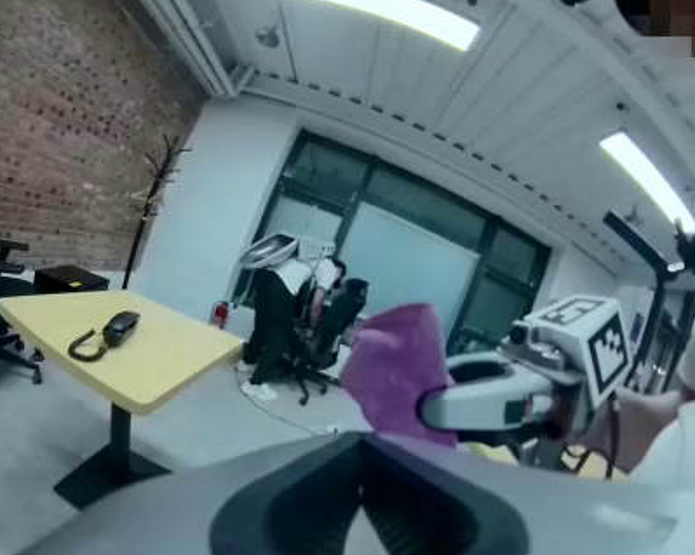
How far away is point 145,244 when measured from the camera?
2626mm

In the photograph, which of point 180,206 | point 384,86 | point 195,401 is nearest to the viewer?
point 195,401

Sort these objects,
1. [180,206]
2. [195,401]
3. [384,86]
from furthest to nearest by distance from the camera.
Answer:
[180,206] → [384,86] → [195,401]

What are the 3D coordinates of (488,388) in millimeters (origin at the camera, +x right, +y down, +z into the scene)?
(100, 78, 162)

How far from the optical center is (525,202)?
8.766 feet

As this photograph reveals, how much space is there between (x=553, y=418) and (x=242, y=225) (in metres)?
2.922

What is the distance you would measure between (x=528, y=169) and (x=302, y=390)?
3.181 m

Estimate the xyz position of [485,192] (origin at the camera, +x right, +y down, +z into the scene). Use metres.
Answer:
(1.536, -0.993, 2.729)

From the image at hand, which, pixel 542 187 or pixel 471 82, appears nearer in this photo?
pixel 471 82

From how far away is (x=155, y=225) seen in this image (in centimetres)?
265.9

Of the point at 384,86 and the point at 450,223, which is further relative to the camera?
the point at 450,223

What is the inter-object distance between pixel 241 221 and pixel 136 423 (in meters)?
2.111

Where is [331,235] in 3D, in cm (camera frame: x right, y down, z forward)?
(-18.0, -48.4, 302.1)

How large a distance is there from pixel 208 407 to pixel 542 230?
154.20 inches

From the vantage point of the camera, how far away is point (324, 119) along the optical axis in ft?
8.757

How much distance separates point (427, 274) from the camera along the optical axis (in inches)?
119.65

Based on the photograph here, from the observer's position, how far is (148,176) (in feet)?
7.528

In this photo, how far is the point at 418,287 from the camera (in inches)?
119.30

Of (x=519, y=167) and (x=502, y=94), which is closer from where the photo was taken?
(x=502, y=94)

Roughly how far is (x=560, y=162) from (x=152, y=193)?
3672 millimetres

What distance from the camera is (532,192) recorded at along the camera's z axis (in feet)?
8.748

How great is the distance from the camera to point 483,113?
6.466ft

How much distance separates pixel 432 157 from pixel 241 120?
2.131 m
